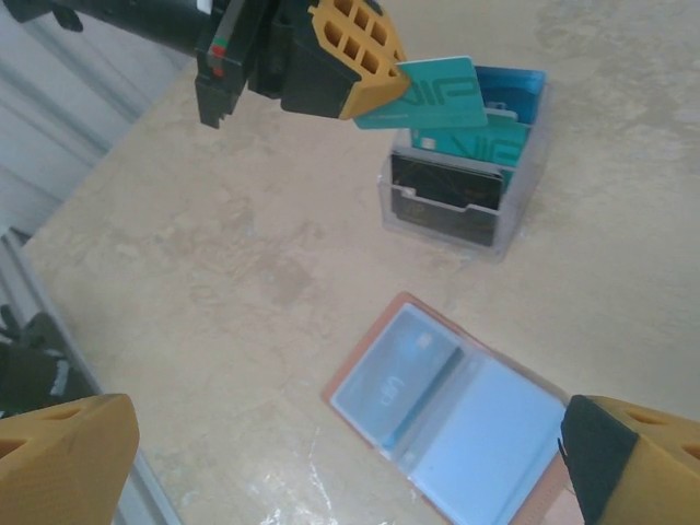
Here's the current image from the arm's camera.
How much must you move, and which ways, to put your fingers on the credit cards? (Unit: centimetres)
Travel 4.7 cm right, 4.8 cm up and 18.3 cm forward.
